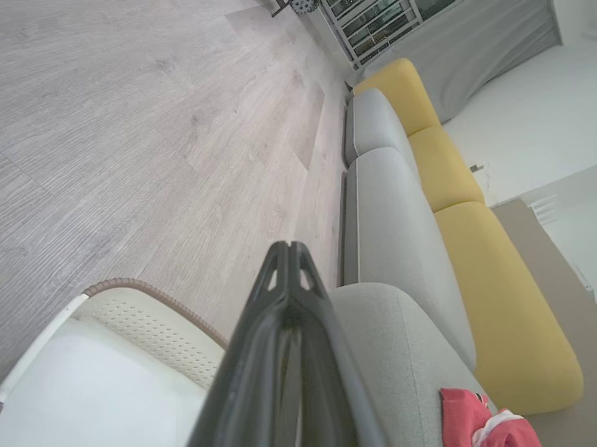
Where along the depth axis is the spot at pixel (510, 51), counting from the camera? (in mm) Somewhere near 2955 mm.
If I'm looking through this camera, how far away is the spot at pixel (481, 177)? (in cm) 232.9 cm.
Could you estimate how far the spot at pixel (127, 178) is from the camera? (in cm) That's 59.6 cm.
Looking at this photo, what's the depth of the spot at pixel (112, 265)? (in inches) 20.1 in.
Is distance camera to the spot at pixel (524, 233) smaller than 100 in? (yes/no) yes
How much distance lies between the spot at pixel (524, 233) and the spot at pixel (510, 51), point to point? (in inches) ~90.4 in
